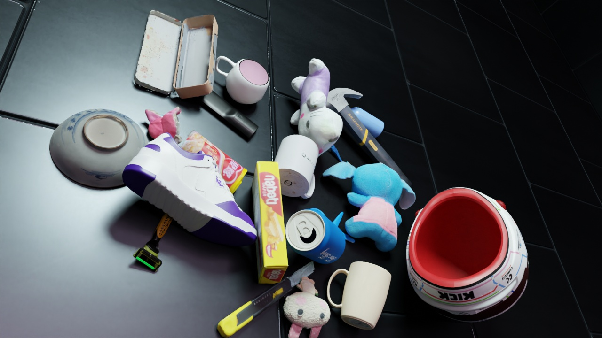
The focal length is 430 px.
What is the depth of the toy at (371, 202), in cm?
94.6
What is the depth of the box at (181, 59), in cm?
89.1
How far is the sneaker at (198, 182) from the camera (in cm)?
71.1
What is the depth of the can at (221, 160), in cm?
77.8
